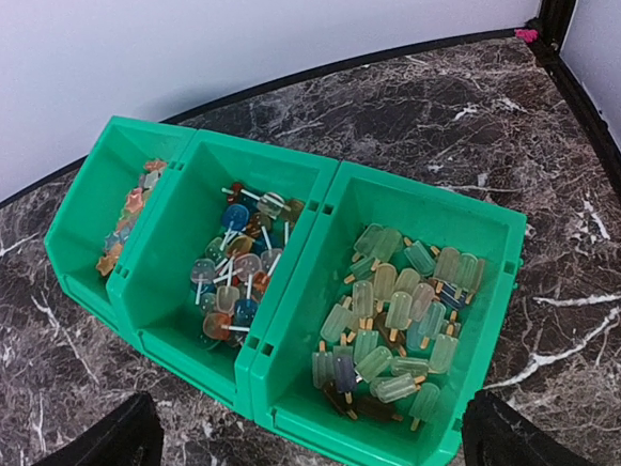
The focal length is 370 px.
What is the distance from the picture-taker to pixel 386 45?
14.68 inches

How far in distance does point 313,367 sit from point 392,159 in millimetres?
184

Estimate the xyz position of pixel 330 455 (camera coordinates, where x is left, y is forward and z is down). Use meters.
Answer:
(-0.013, 0.207, 0.144)

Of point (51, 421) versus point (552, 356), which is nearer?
point (552, 356)

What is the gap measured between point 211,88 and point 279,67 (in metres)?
0.08

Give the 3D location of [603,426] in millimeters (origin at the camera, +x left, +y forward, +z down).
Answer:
(-221, 187, 147)

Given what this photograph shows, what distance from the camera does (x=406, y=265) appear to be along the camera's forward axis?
26.9 centimetres

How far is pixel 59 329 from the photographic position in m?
0.34

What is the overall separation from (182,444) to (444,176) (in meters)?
0.32

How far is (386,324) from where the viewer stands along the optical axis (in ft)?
0.82

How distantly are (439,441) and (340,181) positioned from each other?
0.528 feet

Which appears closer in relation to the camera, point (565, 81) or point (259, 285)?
point (259, 285)

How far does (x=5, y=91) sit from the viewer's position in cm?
30.9

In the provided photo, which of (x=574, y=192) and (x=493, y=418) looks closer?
(x=493, y=418)

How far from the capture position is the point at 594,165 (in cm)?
25.9

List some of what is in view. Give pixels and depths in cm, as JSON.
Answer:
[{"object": "green three-compartment bin", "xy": [331, 183], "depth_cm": 22.5}, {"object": "candies", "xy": [390, 316], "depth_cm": 25.2}]

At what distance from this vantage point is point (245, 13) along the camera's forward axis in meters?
0.31

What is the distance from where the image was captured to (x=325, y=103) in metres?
0.35
